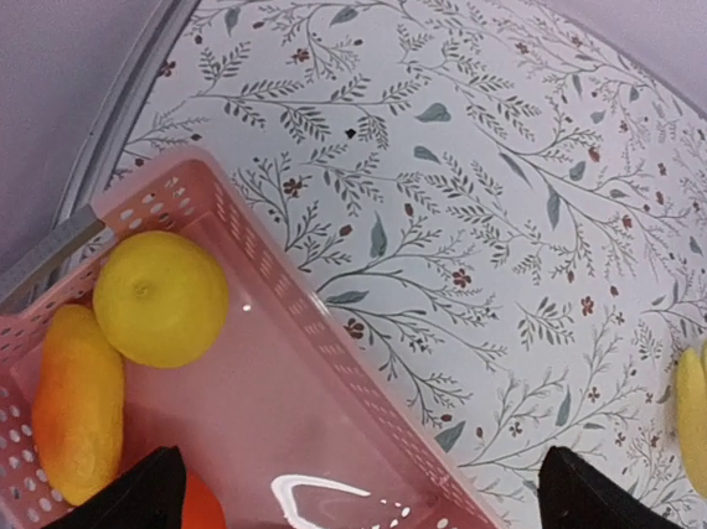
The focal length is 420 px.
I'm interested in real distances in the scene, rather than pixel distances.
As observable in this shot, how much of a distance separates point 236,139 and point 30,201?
162mm

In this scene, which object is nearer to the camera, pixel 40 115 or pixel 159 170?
pixel 159 170

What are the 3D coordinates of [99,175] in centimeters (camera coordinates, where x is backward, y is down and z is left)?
(-27.5, -6.7, 19.2)

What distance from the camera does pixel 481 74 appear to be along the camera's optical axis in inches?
13.50

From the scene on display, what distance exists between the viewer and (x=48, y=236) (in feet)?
0.569

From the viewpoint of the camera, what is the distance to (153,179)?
190mm

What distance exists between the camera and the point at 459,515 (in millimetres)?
244

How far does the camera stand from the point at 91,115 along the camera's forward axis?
11.28 inches

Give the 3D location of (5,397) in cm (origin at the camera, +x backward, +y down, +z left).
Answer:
(-19.8, 8.5, 22.3)

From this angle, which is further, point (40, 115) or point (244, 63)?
point (244, 63)

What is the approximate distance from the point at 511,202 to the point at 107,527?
335 millimetres

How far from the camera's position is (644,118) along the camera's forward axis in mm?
391

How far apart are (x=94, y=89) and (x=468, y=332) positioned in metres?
0.352

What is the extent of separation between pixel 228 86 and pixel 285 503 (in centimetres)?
30.2

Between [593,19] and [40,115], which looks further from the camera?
[593,19]

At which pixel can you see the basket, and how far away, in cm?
(340, 342), 20.0 cm

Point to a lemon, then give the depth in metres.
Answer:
(160,299), 0.190 metres

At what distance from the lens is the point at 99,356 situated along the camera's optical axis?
201 mm

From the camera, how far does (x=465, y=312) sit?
0.992 feet
